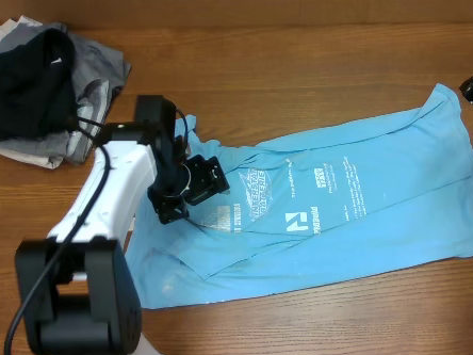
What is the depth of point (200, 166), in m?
0.78
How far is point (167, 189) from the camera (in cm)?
73.3
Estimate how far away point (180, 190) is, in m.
0.75
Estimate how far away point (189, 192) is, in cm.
76.8
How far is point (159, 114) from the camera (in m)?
0.69
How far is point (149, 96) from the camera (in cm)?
69.9
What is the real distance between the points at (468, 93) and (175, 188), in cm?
46.3
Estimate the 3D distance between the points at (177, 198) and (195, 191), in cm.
3.0
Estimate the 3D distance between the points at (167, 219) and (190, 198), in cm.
6.2
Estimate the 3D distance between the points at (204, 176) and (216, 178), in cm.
2.4
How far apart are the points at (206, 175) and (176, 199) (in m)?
0.06
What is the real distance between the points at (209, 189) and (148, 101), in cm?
16.4
